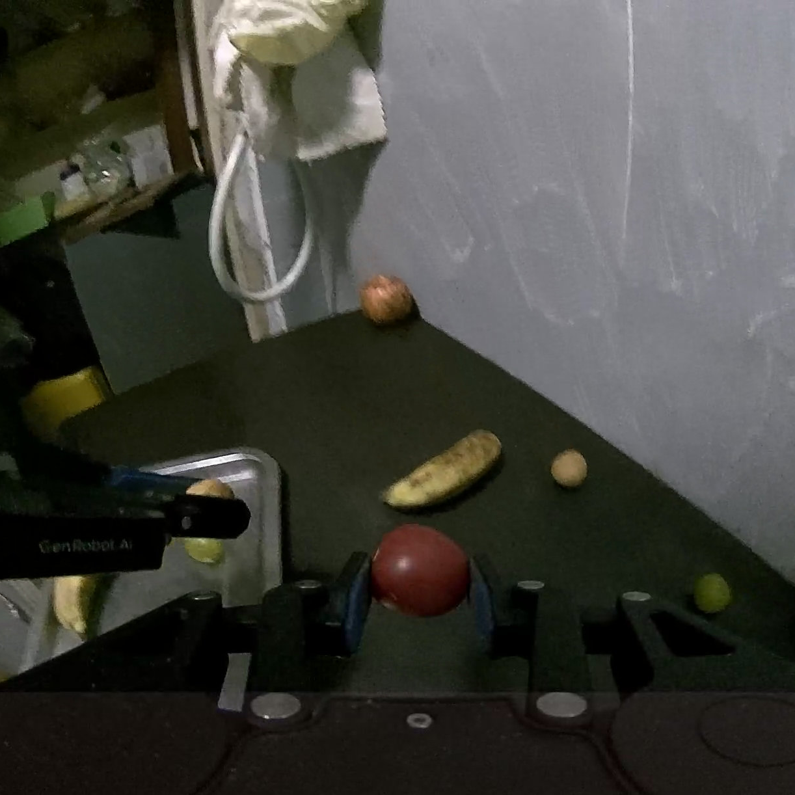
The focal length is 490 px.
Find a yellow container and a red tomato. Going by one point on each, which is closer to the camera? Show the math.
Yellow container: pixel (54, 401), depth ≈ 135.2 cm
Red tomato: pixel (419, 570), depth ≈ 13.4 cm
Depths: 13.4 < 135.2
Closer: red tomato
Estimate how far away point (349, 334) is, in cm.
58.7
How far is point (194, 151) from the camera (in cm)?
149.9
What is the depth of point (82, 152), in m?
1.319
